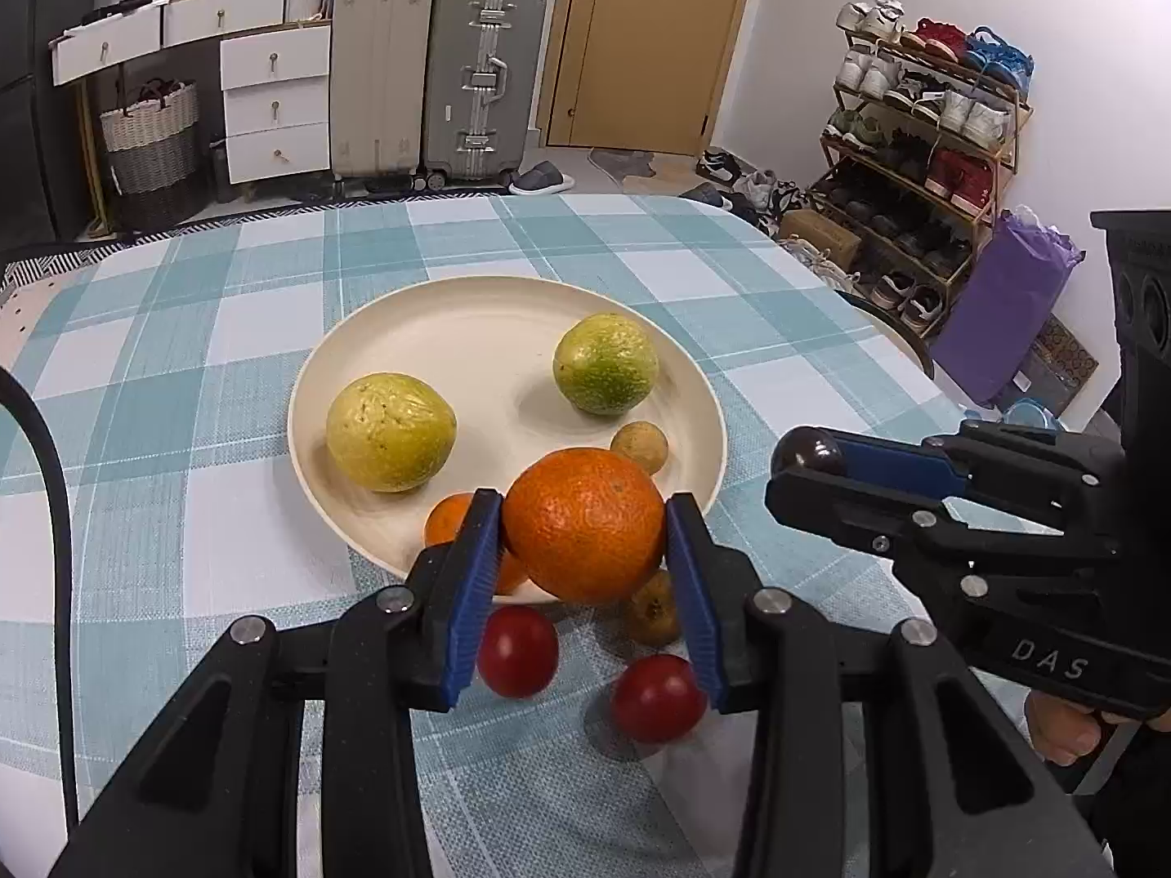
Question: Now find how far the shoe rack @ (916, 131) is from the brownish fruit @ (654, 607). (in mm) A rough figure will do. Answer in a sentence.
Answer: The distance is about 2043 mm.

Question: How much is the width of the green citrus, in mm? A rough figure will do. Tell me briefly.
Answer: Just about 57 mm.

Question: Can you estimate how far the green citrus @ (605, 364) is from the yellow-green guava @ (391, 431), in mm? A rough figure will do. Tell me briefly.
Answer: Just about 112 mm.

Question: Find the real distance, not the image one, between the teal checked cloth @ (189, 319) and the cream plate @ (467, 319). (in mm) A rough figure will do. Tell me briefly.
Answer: Best guess: 219 mm.

